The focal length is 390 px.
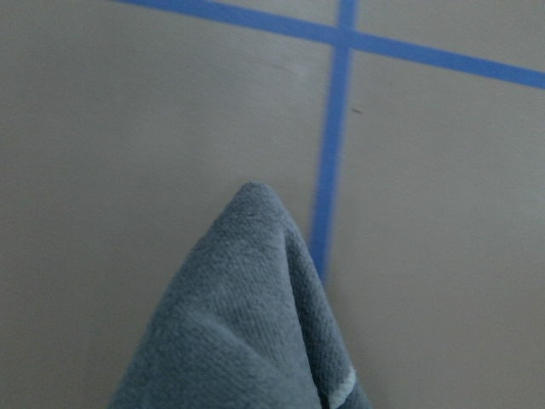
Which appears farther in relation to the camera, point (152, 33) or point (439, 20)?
point (439, 20)

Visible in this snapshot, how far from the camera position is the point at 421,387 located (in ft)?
0.603

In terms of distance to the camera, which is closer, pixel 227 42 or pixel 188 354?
pixel 188 354

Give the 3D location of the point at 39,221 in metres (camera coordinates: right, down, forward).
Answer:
(-0.097, 0.007, 0.163)

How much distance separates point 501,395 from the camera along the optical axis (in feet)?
0.626

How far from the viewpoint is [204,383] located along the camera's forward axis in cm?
12.6

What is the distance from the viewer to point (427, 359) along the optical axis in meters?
0.186

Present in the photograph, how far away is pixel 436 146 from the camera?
0.666 feet

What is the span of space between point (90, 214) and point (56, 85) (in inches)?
2.32

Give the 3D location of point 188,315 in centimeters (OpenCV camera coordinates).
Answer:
(-3.0, 4.0, 14.1)

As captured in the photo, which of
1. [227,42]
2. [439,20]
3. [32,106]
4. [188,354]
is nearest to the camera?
[188,354]

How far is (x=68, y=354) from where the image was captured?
6.22 inches

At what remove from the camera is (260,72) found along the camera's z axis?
7.52 inches

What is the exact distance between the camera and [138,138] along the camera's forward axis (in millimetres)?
175

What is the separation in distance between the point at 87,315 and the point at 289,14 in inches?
6.64

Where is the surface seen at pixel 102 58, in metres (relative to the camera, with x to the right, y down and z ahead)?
(-0.077, -0.065, 0.178)

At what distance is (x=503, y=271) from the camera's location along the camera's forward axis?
0.200 meters

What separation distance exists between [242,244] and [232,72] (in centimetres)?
8.5

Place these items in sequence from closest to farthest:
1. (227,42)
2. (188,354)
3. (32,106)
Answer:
(188,354) < (32,106) < (227,42)

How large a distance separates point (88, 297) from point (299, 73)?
0.140 metres

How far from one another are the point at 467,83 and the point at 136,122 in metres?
0.171

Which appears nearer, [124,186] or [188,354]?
[188,354]

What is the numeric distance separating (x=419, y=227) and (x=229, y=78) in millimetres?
117
